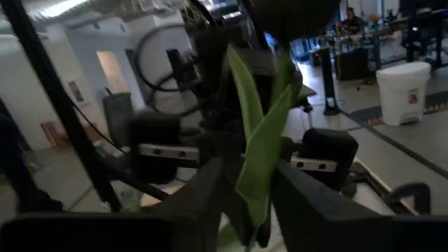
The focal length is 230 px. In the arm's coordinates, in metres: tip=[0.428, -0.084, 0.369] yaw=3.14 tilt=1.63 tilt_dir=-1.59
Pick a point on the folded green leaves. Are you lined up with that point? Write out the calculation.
Folded green leaves: pixel (258, 174)
Spot straight below the gripper: (258, 208)
Gap right in the picture ≈ 0.004 m
Gap up in the picture ≈ -0.010 m (measured in the arm's xy plane; from this camera angle, the point appears above the landing spot)
Picture right, in the arm's axes = (cos(yaw), sin(yaw)) = (cos(3.14), sin(3.14)) = (-1.000, 0.002)
Picture up, in the arm's axes = (-sin(yaw), cos(yaw)) = (-0.002, -1.000)
Move = gap right × picture right + gap up × picture up = 0.004 × (-1.000, 0.002) + (-0.010) × (-0.002, -1.000) = (-0.004, 0.010) m
New position = tip + move = (0.428, -0.084) + (-0.004, 0.010) = (0.424, -0.074) m
Length of the move = √((-0.004)² + 0.010²) = 0.011 m
Lined up (within 0.02 m)? 0.011 < 0.02, so yes
